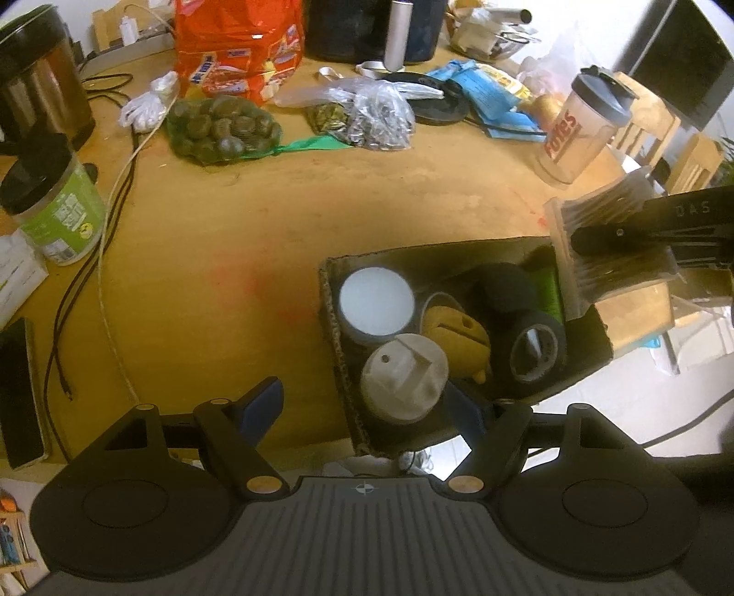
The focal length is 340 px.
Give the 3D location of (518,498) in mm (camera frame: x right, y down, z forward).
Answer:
(30, 37, 53)

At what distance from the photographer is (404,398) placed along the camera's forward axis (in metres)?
0.17

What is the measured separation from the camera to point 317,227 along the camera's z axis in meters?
0.34

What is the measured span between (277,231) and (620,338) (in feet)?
1.40

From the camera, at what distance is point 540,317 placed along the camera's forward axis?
26.2cm

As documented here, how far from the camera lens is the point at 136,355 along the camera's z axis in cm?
25.6

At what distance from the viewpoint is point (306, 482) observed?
0.06 m

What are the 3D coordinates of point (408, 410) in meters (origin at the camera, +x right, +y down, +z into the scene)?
(0.023, 0.055, 0.173)

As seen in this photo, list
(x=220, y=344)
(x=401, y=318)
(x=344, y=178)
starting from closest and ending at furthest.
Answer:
(x=401, y=318)
(x=220, y=344)
(x=344, y=178)

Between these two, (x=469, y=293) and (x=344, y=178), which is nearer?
(x=469, y=293)

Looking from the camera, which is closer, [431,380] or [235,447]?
[235,447]

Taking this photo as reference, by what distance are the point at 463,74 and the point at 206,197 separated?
0.46 meters

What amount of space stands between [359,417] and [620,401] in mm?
1485

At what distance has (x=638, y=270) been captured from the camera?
16.3 centimetres

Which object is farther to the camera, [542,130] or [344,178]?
[542,130]

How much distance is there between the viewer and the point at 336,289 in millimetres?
241

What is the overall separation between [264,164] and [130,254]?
0.603ft

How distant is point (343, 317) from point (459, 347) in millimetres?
87

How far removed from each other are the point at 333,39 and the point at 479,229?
42.0 cm

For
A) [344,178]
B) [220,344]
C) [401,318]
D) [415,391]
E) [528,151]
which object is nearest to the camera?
[415,391]

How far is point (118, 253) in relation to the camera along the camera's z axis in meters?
0.29

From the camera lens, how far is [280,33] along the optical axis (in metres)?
0.31

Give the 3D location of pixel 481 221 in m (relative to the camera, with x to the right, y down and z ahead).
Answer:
(0.138, -0.099, 0.375)
